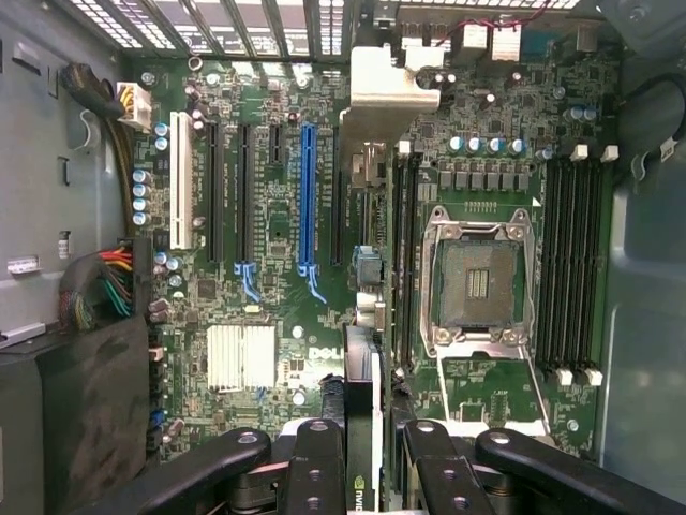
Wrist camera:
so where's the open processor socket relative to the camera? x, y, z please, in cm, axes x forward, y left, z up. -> (28.5, -9.2, -1.5)
